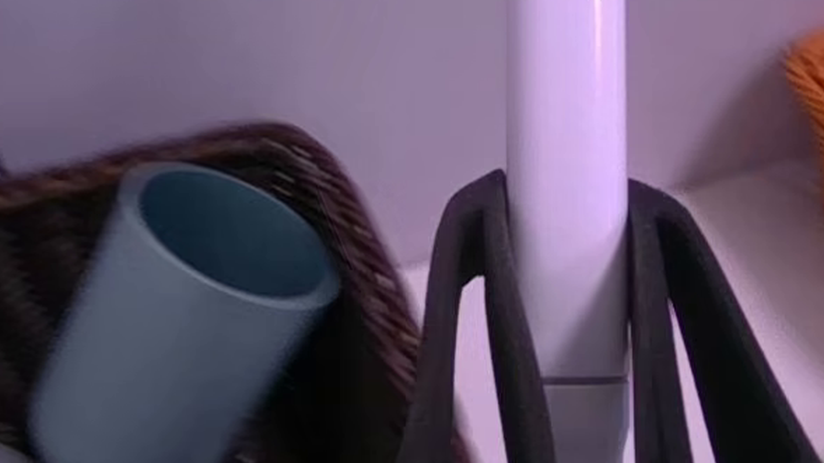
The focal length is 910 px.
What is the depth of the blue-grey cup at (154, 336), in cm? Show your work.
Physical span ≈ 6.6 cm
Opposite edges: (74, 303), (271, 386)
Apparent span = sqrt((271 - 74)^2 + (386 - 303)^2) = 214 px
Distance = focal length * physical span / apparent span = 910 * 6.6 / 214 = 28.1 cm
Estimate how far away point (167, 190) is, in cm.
29.4
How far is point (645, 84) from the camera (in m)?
0.408
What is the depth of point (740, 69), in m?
0.426
